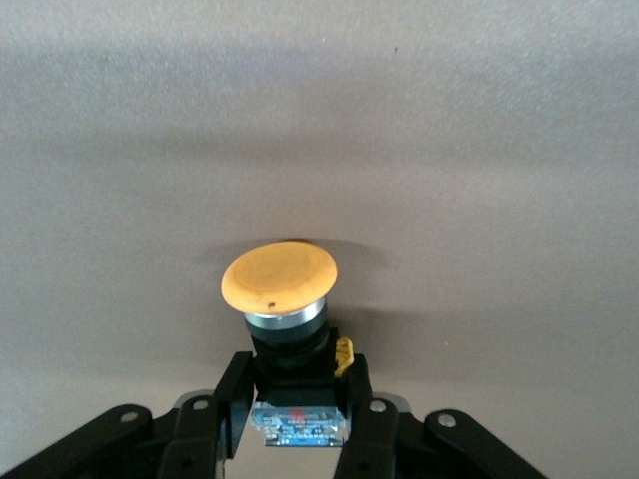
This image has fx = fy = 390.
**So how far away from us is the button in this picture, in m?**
0.122 metres.

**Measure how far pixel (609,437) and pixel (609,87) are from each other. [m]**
0.150 metres.

